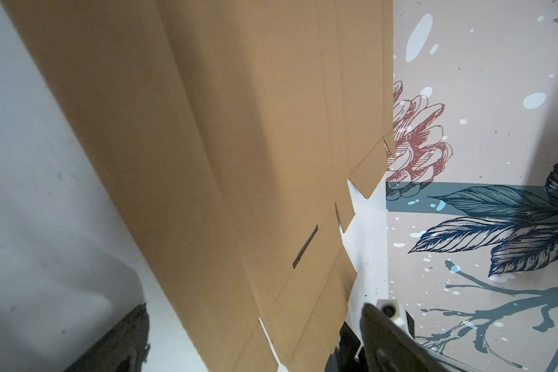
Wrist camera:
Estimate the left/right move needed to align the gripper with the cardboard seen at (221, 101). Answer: Left by 0.7 inches.
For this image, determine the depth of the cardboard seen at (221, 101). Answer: 4.7 inches.
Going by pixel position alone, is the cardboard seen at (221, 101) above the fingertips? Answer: Yes.
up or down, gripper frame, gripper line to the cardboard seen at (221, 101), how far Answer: Up by 2.9 inches.
